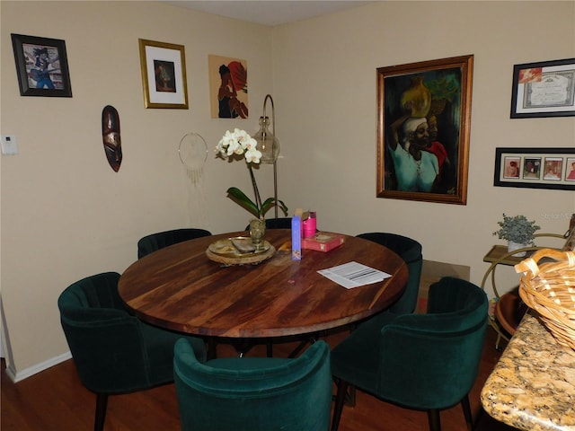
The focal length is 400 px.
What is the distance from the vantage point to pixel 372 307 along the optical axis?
1613 mm

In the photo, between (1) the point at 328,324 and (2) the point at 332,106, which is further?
(2) the point at 332,106

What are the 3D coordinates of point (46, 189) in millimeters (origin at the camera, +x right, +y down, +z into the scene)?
(-1581, -174, 2615)

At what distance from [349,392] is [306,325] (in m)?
1.07

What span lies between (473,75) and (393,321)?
2173 millimetres

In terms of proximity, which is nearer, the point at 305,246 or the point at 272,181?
the point at 305,246

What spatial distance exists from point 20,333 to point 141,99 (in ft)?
6.04

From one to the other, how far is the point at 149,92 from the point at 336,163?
1.74 meters

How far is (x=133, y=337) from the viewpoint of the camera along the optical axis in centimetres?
167

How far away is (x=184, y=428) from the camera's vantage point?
52.2 inches

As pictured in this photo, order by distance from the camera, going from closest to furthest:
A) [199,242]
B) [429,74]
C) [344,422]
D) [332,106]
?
1. [344,422]
2. [199,242]
3. [429,74]
4. [332,106]

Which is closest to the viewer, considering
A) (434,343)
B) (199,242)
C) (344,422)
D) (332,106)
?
(434,343)

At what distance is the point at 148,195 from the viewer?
3.18 metres

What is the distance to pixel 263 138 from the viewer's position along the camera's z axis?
346cm

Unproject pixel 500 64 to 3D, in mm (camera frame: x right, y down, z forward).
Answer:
(1493, -1059, 2791)

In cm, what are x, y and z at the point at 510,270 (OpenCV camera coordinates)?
(167, 41, 298)

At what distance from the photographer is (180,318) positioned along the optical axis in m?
1.55

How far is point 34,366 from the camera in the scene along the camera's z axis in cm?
270

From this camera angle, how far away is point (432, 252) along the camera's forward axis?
132 inches

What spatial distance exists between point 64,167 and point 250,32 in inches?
84.9

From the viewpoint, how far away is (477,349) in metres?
1.59

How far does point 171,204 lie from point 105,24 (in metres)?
1.39

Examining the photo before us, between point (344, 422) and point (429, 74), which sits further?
point (429, 74)
